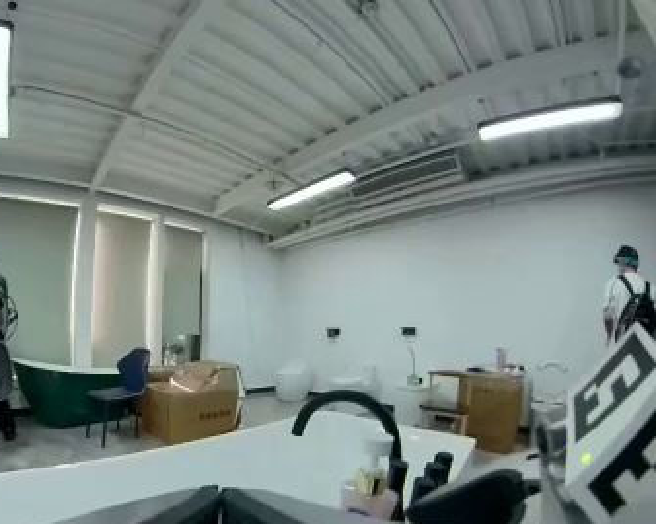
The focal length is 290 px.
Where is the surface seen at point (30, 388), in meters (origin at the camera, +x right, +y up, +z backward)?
(-2.789, -1.085, -1.663)

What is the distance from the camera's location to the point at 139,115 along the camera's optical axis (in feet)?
6.819

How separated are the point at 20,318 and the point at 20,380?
910 millimetres

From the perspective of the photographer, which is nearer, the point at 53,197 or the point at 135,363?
the point at 135,363

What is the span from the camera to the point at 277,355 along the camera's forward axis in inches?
205.37

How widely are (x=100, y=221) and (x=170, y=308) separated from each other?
5.275ft

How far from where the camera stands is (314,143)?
3243 mm

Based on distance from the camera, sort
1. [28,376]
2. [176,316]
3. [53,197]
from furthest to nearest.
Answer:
1. [176,316]
2. [53,197]
3. [28,376]

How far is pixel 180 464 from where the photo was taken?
0.707 meters

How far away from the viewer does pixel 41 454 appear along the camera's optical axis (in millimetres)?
1169

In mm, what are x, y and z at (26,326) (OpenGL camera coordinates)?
(-3404, -541, -2168)

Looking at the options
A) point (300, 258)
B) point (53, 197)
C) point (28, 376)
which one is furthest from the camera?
point (300, 258)

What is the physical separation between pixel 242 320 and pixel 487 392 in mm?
3634

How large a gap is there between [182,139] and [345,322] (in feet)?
10.965

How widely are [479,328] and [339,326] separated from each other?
6.547 feet

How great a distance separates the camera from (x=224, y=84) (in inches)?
91.16

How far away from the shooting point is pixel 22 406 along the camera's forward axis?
68.72 inches

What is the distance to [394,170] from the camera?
356.3 centimetres

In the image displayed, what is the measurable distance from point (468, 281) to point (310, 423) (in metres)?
3.102

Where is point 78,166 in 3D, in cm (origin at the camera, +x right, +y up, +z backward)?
(-281.2, 137.0, -276.4)

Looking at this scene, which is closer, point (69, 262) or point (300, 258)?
point (69, 262)

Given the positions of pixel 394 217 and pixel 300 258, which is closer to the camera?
pixel 394 217

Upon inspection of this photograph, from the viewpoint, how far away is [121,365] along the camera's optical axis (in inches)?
87.06
